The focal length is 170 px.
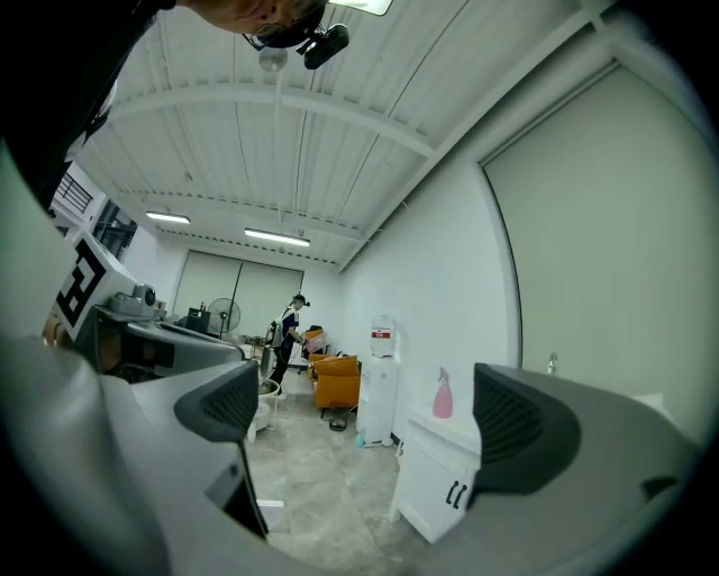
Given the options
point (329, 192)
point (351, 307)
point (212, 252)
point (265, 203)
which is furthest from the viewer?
point (212, 252)

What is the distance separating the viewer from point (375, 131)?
3.658 ft

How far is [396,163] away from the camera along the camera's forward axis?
1.605 meters

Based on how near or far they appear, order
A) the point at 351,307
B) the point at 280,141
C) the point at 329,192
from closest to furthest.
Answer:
the point at 280,141
the point at 329,192
the point at 351,307

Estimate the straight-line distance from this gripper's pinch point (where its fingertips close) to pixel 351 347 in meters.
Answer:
3.077

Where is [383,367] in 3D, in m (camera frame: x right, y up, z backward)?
(0.212, -0.770, -1.481)

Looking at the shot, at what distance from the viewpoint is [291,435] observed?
1212 mm

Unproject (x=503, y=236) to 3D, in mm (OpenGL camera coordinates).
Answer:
(941, 316, -900)

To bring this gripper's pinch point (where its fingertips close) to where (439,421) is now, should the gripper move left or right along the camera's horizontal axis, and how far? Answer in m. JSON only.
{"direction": "right", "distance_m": 0.313}

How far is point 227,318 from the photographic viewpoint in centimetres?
339.7

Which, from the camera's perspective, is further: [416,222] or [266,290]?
[266,290]

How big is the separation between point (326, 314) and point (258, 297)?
1.879m

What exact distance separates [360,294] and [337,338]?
1613 millimetres

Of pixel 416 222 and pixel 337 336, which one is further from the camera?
pixel 337 336

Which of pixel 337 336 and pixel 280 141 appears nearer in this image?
pixel 280 141

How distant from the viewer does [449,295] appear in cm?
115.7

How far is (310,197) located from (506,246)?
2.385 m

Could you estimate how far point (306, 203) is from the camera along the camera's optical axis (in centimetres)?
237.4

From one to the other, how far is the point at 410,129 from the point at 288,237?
241.2 cm

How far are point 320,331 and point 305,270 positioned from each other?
1.780 m

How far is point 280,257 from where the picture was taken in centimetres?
439.9

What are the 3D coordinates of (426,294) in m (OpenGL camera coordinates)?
(0.565, -0.081, -1.408)

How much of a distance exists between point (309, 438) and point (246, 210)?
3240 mm

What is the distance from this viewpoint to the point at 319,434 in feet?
4.319

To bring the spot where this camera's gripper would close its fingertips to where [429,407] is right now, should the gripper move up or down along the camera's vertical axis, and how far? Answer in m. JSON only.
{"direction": "down", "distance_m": 0.493}

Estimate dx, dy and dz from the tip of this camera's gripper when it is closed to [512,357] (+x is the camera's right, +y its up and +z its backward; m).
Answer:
(0.829, -0.339, -0.586)

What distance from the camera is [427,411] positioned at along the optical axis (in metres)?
0.592
